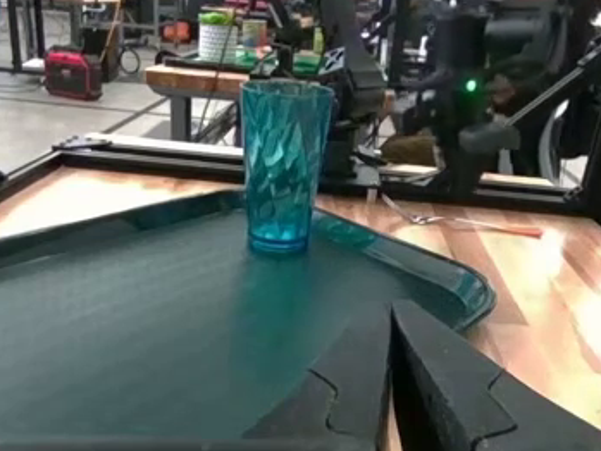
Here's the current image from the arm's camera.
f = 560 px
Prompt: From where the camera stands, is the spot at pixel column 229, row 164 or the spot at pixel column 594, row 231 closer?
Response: the spot at pixel column 594, row 231

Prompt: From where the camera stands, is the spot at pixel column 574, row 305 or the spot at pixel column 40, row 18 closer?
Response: the spot at pixel column 574, row 305

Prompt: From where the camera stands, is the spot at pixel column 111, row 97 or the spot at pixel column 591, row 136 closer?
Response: the spot at pixel column 591, row 136

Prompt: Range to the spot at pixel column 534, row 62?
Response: approximately 57.3 cm

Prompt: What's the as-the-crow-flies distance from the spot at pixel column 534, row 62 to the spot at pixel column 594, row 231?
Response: approximately 24.8 cm

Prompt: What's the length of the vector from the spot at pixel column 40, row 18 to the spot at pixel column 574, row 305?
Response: approximately 549.9 cm

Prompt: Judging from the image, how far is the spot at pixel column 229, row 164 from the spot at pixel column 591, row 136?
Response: approximately 50.5 cm

